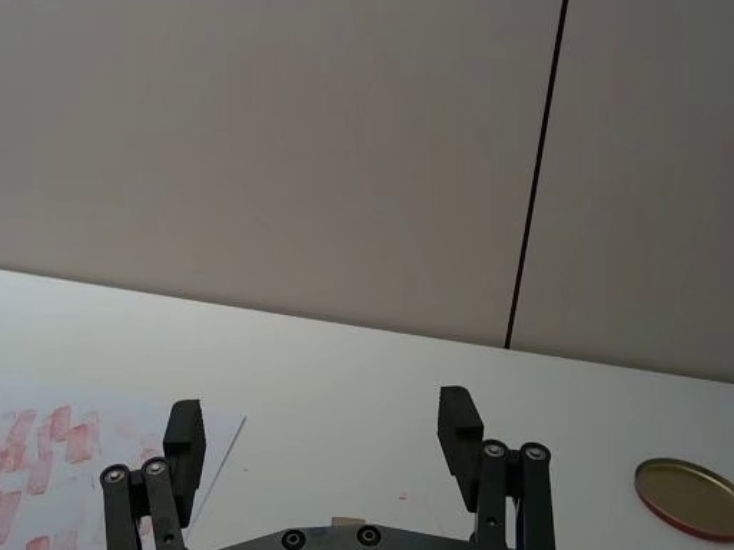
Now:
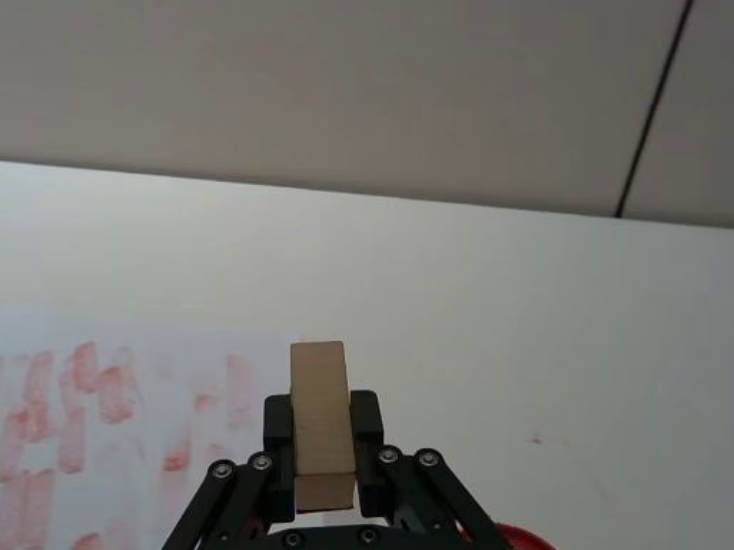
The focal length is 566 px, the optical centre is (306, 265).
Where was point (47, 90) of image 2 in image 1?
[68, 221]
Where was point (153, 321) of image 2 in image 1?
[120, 395]
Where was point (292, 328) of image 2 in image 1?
[228, 407]
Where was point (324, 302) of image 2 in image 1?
[256, 391]
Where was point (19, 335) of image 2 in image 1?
[11, 397]
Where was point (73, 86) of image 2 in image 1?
[89, 219]
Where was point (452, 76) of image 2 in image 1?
[369, 232]
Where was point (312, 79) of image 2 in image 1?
[268, 227]
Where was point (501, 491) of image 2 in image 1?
hidden
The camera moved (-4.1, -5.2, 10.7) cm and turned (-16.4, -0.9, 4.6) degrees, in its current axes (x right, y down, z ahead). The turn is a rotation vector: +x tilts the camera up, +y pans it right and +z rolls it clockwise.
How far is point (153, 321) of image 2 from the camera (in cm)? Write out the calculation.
Same point in image 1: (120, 395)
Lens distortion: small
With the camera's turn undone = (120, 395) rotated by (16.4, 0.9, -4.6) degrees = (139, 244)
Shift in y = 244 − 321 = -77 px
Pixels from centre = 244 − 265 = -21 px
Depth = (focal length × move down − pixels from centre × move ahead) ÷ shift = (566 × (-5.2) − (-21) × 10.7) ÷ (-77) = (-2943.2 − (-224.7)) ÷ (-77) = -2718.5 ÷ (-77) = 35.3 cm
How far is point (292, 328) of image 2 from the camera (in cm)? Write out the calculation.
Same point in image 1: (228, 407)
Lens distortion: small
With the camera's turn undone = (228, 407) rotated by (16.4, 0.9, -4.6) degrees = (244, 247)
Shift in y = 247 − 328 = -81 px
Pixels from centre = 247 − 265 = -18 px
Depth = (focal length × move down − pixels from centre × move ahead) ÷ shift = (566 × (-5.2) − (-18) × 10.7) ÷ (-81) = (-2943.2 − (-192.6)) ÷ (-81) = -2750.6 ÷ (-81) = 34.0 cm
